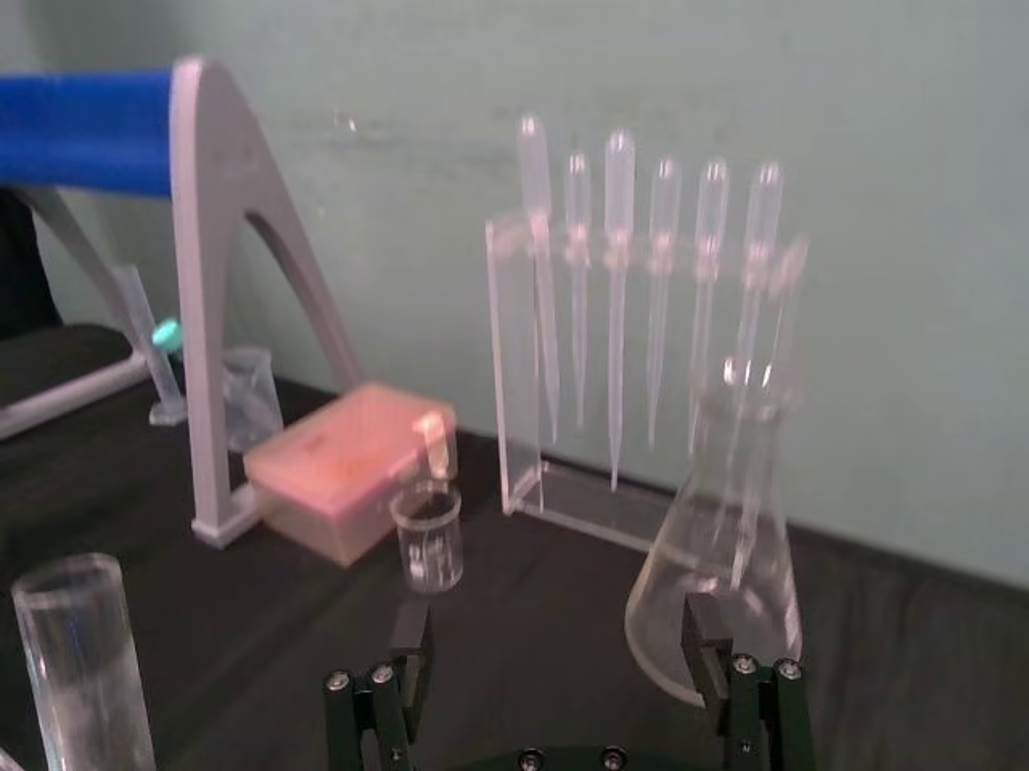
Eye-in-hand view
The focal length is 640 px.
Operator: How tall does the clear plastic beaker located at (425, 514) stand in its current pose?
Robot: 0.047 m.
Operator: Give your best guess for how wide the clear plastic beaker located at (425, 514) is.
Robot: 0.034 m.
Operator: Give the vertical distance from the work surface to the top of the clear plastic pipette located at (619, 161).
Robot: 0.227 m.
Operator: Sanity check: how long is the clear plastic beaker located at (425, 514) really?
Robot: 0.064 m.
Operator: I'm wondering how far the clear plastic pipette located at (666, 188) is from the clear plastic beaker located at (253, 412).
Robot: 0.356 m.
